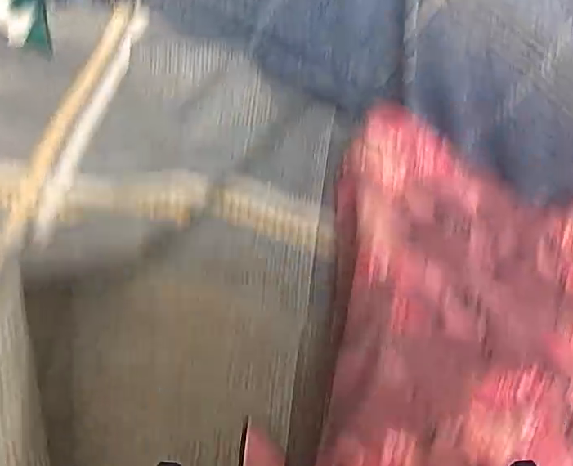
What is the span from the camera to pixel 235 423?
6.17 inches

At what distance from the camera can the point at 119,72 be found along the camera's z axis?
0.22 meters

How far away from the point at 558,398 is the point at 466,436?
69mm

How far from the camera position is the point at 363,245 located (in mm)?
196

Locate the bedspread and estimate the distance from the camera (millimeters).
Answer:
(176, 324), 168 millimeters

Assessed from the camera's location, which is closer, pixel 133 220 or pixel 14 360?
pixel 14 360

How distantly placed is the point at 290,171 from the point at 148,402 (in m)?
0.12

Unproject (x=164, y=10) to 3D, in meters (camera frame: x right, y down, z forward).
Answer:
(-0.066, -0.120, 0.244)

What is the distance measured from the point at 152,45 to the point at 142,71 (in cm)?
2.1

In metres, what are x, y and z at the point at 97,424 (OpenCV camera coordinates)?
(-0.059, 0.055, 0.138)

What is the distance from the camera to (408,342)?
0.597 feet

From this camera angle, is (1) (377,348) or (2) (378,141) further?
(2) (378,141)

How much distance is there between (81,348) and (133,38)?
16.3 centimetres

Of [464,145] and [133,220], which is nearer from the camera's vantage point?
[133,220]

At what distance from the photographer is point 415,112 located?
26.8 cm

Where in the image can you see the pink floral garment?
(503, 455)

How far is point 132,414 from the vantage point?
0.14 m

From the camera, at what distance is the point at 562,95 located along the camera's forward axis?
25.0 cm

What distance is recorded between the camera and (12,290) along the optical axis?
0.14m
